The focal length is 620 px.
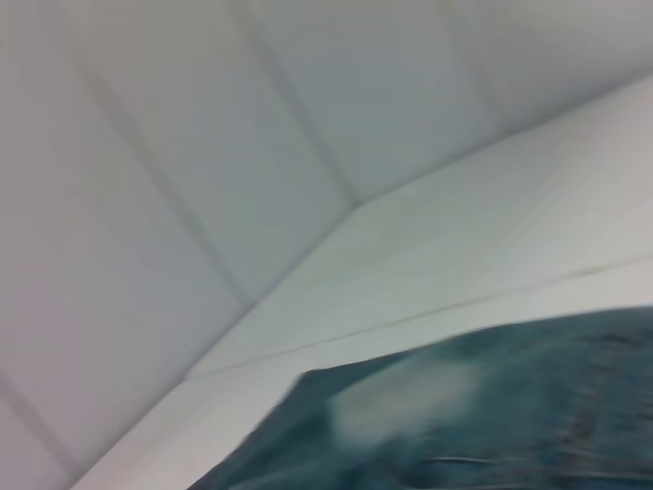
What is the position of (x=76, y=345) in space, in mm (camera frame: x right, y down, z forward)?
(-387, 150, 941)

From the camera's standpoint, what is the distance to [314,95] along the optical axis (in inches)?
51.92

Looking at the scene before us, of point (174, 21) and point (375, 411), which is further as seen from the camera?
point (174, 21)

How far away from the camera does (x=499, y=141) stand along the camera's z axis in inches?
45.57

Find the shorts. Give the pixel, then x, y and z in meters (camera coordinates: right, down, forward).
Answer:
(480, 420), at (0.097, 0.114, 0.409)

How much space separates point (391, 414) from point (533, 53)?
783 millimetres

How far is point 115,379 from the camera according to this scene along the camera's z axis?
0.967 meters

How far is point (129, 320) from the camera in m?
1.002

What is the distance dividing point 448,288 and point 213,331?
0.549 m

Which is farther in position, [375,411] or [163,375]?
[163,375]

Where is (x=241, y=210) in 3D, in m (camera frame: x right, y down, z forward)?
(-0.175, -0.069, 1.190)

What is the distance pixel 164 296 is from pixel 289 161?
16.10 inches

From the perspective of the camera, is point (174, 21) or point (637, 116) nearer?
point (637, 116)

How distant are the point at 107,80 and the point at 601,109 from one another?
0.803m

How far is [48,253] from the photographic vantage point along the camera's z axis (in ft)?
3.099

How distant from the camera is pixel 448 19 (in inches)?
43.25

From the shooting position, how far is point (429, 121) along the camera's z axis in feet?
3.975

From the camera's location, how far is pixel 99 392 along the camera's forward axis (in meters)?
0.948
